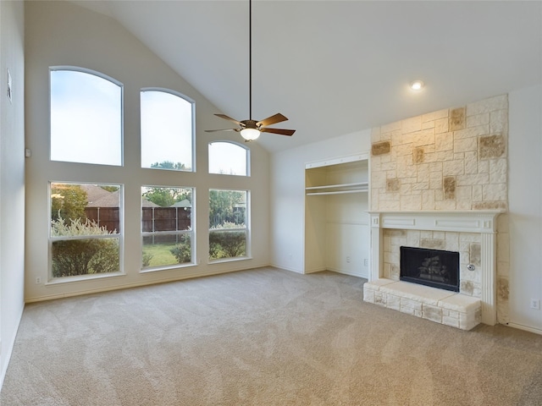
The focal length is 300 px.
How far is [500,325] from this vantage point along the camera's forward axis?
3.99 metres

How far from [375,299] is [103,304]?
4.31 metres

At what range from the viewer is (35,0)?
501 cm

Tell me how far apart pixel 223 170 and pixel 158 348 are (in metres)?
4.53

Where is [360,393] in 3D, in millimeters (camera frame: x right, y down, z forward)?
(741, 1585, 2512)

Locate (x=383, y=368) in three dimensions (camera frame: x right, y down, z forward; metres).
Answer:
(1.07, 1.58, 2.89)

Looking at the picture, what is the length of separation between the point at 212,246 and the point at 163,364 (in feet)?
13.5

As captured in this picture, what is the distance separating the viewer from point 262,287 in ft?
19.1

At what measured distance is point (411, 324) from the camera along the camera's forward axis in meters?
3.97

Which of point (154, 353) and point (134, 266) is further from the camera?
point (134, 266)

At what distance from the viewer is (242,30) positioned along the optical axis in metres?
4.61

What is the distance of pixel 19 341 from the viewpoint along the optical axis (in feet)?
11.4

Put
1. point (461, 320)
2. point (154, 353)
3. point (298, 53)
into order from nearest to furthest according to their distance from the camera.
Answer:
point (154, 353) < point (461, 320) < point (298, 53)

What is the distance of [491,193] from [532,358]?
6.69 ft

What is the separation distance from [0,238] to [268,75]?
434 cm

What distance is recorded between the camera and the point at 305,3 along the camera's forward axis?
3832mm

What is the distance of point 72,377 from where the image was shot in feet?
9.01

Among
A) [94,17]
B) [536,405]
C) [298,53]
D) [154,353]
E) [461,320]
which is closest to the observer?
[536,405]

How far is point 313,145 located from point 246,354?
15.5 feet

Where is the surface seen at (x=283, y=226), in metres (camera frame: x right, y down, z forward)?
(0.31, 0.58, 7.53)

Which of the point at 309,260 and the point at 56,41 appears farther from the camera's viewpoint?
the point at 309,260

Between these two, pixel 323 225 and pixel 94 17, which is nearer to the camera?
pixel 94 17

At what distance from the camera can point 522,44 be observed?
3393 mm
